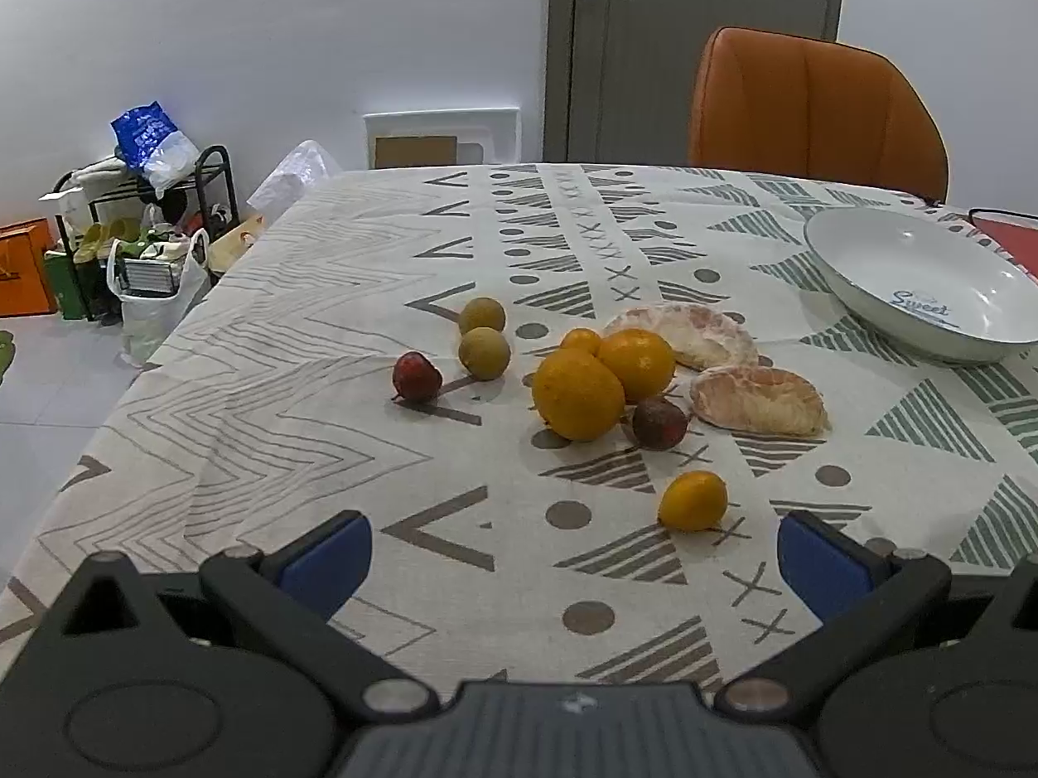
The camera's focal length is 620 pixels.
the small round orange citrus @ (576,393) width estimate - 4 centimeters
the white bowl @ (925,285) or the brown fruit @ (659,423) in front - The brown fruit
